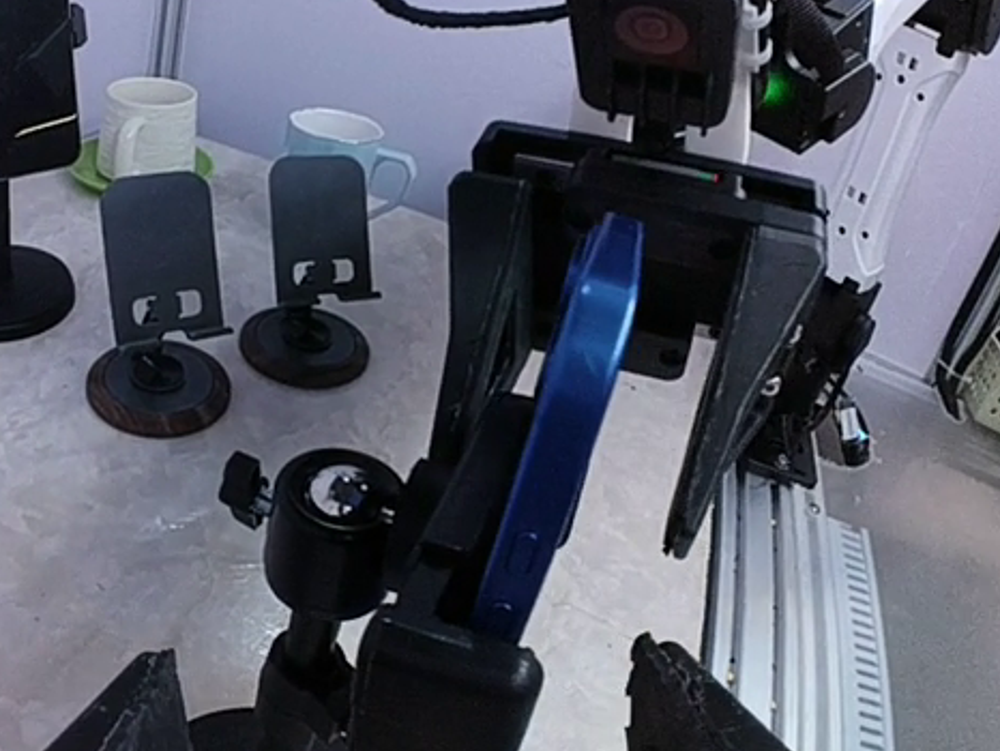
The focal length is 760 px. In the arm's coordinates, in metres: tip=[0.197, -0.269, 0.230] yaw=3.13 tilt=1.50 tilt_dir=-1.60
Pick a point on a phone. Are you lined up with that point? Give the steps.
Phone: pixel (574, 376)
Going straight down, the gripper lands at: (408, 687)
Gap right in the image: about 0.012 m
Gap up in the image: about 0.015 m
Image right, in the arm's axes = (cos(yaw), sin(yaw)) = (cos(3.13), sin(3.13)) = (-1.000, 0.012)
Image up, in the arm's axes = (-sin(yaw), cos(yaw)) = (-0.012, -1.000)
Move = gap right * image right + gap up * image up = 0.012 * (-1.000, 0.012) + 0.015 * (-0.012, -1.000) = (-0.012, -0.015) m
Target = tip + move = (0.197, -0.269) + (-0.012, -0.015) = (0.185, -0.284) m
Distance to move = sqrt((-0.012)^2 + (-0.015)^2) = 0.019 m
Lined up (within 0.02 m)? 0.019 < 0.02, so yes
